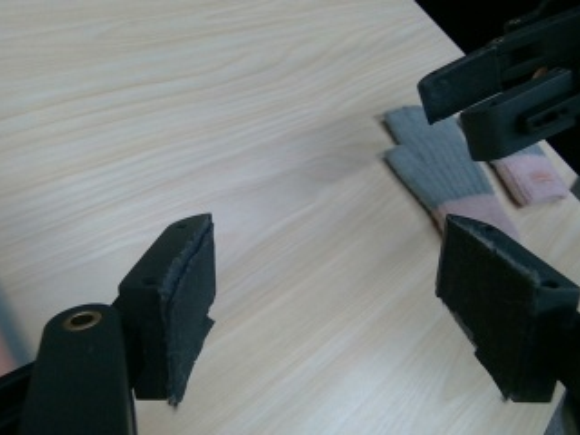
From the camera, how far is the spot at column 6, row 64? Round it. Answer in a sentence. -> The spot at column 6, row 64 has a depth from the camera of 25 centimeters.
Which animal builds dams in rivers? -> The beaver
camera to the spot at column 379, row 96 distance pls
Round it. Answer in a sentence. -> Measured from the camera, the spot at column 379, row 96 is 38 centimeters away.
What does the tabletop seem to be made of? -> Light wood or wood laminate
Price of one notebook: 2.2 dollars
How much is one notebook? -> 2.2 dollars
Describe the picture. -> Black robot gripper fingers are held over a pale wood-grain table with some grey and pink knitted items lying on it.
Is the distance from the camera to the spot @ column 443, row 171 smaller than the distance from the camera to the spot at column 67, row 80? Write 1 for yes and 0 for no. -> 0
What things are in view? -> Table, black gripper parts, grey and pink knitted items
